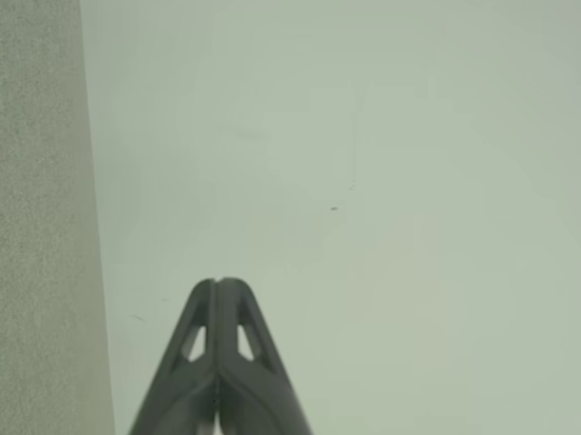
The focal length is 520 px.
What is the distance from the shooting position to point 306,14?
1.711ft

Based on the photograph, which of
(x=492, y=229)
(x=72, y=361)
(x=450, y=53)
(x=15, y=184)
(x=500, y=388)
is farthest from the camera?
(x=500, y=388)

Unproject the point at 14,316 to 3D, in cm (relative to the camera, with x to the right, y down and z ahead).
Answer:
(-12.2, 4.4, 20.9)

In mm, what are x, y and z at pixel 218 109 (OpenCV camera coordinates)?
(-78, -117, 555)

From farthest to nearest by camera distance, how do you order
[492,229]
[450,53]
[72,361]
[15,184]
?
1. [492,229]
2. [450,53]
3. [72,361]
4. [15,184]

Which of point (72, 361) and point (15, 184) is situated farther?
point (72, 361)

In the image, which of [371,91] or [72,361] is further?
[371,91]

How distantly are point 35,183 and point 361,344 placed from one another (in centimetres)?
54.0

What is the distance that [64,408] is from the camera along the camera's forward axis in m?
0.276

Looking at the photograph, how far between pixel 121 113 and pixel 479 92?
0.375 metres

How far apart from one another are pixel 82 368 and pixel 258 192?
1.092 ft

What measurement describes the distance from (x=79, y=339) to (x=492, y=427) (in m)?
0.624

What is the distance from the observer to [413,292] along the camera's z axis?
656 millimetres

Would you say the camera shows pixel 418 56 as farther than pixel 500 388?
No

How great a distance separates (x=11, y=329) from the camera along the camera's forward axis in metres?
0.209

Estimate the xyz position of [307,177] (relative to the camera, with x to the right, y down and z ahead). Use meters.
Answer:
(0.017, -0.045, 0.595)

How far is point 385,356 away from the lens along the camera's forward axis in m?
0.691

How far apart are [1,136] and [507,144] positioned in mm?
519

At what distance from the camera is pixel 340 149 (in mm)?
583

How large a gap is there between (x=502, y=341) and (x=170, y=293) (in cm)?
42.2

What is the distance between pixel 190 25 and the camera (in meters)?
0.518

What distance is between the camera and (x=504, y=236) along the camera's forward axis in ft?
2.042

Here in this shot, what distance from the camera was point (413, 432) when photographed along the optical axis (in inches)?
28.12
